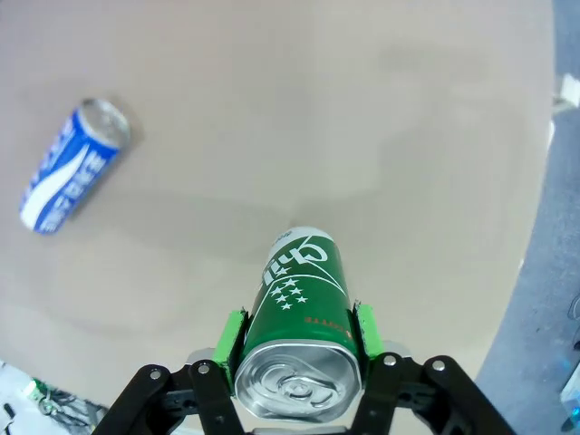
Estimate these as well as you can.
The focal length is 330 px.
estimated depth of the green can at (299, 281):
13.9 centimeters
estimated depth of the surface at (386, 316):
28.4 centimeters
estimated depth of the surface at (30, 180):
28.3 centimeters
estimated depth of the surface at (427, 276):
26.4 centimeters
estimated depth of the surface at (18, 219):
30.6 centimeters
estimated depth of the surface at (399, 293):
27.3 centimeters
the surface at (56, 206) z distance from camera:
23.6 centimeters
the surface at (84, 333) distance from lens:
35.5 centimeters
